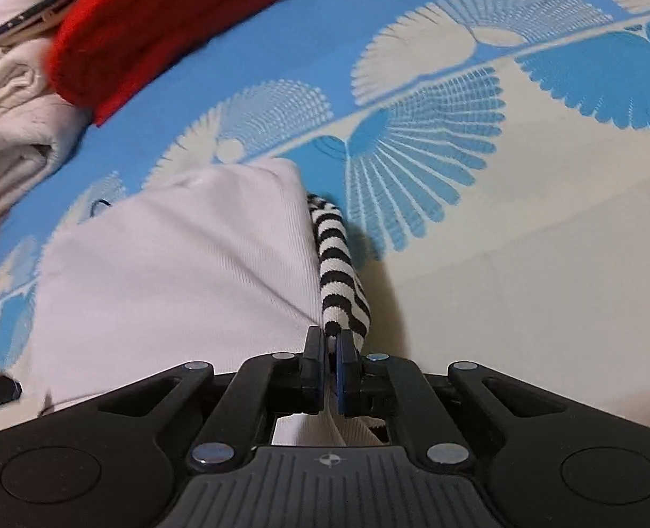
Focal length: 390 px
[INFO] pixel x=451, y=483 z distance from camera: 51 millimeters
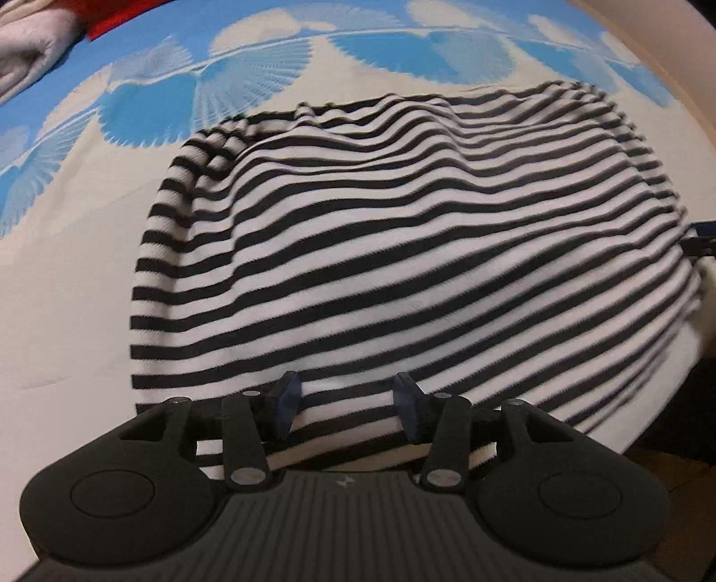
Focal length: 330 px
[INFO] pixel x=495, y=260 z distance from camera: 155 millimeters
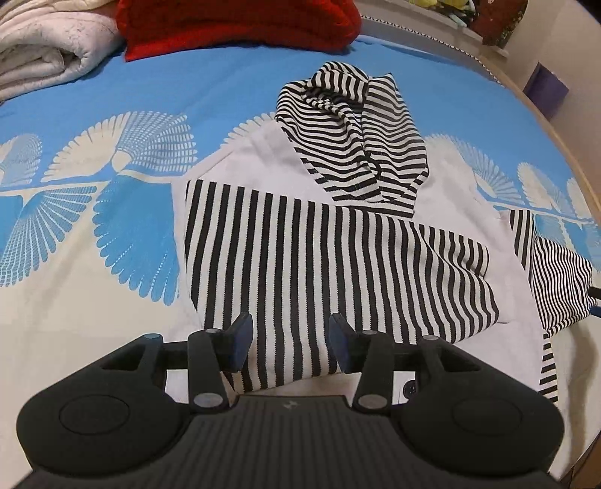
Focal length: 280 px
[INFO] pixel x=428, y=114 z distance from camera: 507 millimeters
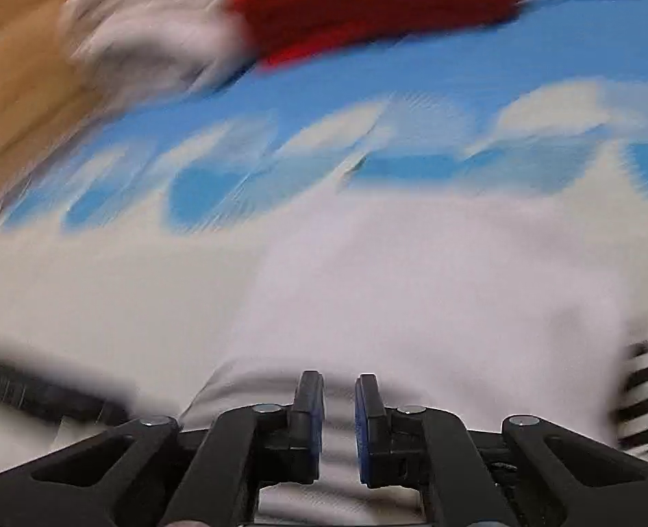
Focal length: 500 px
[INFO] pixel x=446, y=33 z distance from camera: 923 millimeters
